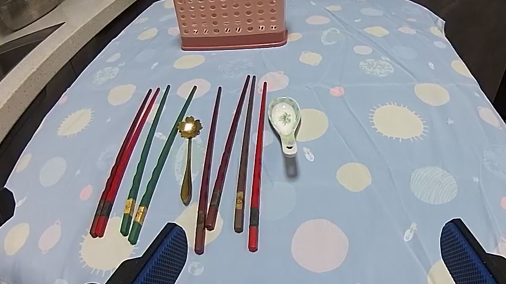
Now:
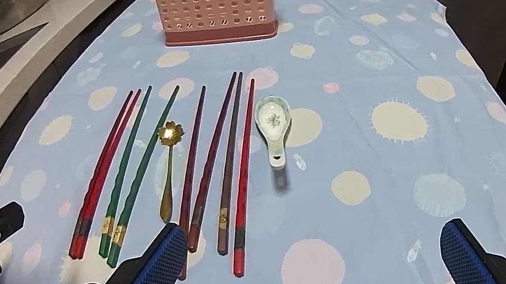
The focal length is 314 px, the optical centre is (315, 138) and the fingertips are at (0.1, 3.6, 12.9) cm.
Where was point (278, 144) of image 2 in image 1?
[290, 138]
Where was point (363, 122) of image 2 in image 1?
[365, 122]
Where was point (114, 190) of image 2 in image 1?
[136, 176]
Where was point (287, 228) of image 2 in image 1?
[297, 210]
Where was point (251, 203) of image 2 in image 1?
[264, 188]
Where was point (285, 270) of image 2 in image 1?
[295, 245]
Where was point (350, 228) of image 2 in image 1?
[353, 211]
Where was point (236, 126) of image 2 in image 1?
[251, 122]
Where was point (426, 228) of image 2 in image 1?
[421, 213]
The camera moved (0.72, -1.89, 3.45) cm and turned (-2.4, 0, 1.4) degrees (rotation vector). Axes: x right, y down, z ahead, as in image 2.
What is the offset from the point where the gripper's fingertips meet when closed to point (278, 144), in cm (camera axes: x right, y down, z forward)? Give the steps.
In image 1: (290, 138)
Lens distortion: small
With the camera's turn undone = (290, 138) rotated by (2.4, 0, -1.4) degrees = (290, 125)
Parallax in y = 125 - 144 = -19 px
Pixels from centre = 125 - 138 = -13 px
Depth = (focal length * move down - pixels from centre * move ahead) / parallax = (314 * (-1.89) - (-13) * 3.45) / (-19) = (-593.46 - (-44.85)) / (-19) = -548.61 / (-19) = 28.9 cm
Right of the camera = (x - centre x) * depth / focal length = (278 - 315) * 28.9 / 314 = -3.4 cm
Down from the camera = (y - centre y) * depth / focal length = (144 - 138) * 28.9 / 314 = 0.6 cm
Offset = (right, down, depth) - fingertips = (-3.4, 0.6, 28.9) - (0.1, 3.6, 12.9) = (-3.5, -3.0, 16.0) cm
Between the fingers? no
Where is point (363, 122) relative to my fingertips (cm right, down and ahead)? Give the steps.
In image 1: (365, 122)
Lens distortion: too large to triangulate
Estimated depth ~ 32.1 cm
Right of the camera = (x - centre x) * depth / focal length = (363 - 315) * 32.1 / 314 = 4.9 cm
Down from the camera = (y - centre y) * depth / focal length = (122 - 138) * 32.1 / 314 = -1.6 cm
Offset = (right, down, depth) - fingertips = (4.9, -1.6, 32.1) - (0.1, 3.6, 12.9) = (4.8, -5.2, 19.2) cm
Between the fingers? no
